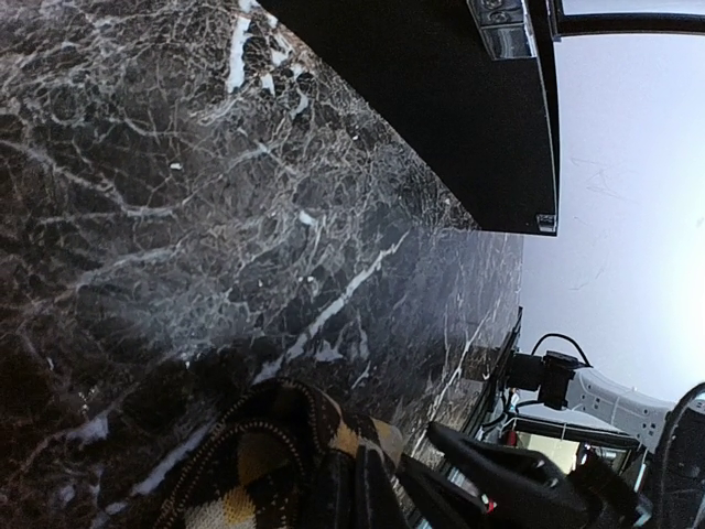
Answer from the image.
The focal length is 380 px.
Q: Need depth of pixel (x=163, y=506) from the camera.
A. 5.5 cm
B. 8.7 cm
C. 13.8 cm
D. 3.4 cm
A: B.
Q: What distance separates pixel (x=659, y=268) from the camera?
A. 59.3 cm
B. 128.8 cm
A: A.
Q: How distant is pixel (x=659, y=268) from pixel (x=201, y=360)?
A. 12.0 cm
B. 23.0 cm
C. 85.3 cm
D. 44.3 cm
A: C.
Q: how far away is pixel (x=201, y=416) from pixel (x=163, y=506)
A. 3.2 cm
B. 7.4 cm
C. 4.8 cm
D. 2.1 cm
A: A.
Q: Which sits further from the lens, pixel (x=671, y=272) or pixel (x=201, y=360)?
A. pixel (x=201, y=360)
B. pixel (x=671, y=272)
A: B.
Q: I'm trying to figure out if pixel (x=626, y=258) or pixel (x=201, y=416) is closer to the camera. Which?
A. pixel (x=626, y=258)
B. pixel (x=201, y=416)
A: B.
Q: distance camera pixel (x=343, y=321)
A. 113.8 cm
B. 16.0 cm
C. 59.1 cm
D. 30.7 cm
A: B.
